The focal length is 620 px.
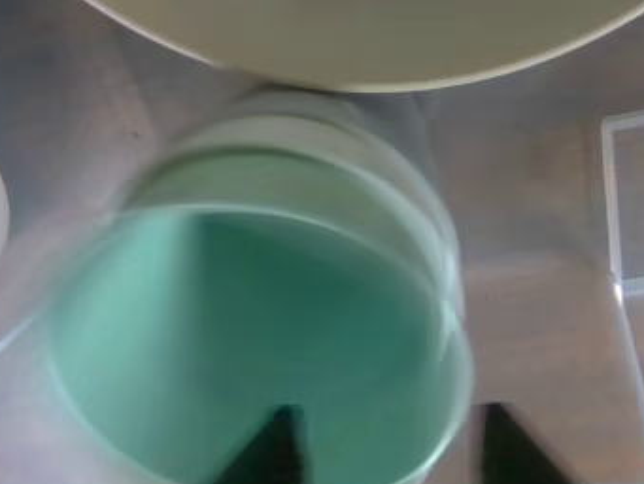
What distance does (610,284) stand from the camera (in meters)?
0.24

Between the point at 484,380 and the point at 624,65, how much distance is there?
0.15m

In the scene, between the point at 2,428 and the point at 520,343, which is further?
the point at 2,428

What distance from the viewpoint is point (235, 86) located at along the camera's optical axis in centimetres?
22.4

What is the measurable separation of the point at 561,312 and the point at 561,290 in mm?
12

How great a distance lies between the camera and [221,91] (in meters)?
0.23

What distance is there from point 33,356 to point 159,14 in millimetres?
233

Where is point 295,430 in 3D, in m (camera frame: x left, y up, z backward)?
(0.003, -0.026, -0.088)

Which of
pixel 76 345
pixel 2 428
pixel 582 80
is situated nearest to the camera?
pixel 76 345

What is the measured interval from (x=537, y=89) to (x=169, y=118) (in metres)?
0.14

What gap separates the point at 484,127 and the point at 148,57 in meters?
0.12

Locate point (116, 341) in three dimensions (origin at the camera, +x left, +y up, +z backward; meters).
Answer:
(0.043, -0.021, -0.137)

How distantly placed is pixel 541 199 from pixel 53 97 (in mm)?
187

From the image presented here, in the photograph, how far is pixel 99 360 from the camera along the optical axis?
0.441ft

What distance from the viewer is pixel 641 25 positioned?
0.609ft

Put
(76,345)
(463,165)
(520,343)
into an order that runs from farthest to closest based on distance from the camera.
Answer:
(520,343) > (463,165) > (76,345)

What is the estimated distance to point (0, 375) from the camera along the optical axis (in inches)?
12.99

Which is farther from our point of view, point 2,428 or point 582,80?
point 2,428

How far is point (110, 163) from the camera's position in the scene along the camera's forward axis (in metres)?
0.25

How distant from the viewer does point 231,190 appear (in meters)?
0.11

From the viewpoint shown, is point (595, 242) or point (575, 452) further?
point (575, 452)

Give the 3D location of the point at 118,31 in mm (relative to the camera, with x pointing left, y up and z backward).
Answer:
(71, 74, -222)

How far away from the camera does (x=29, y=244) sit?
0.28 metres
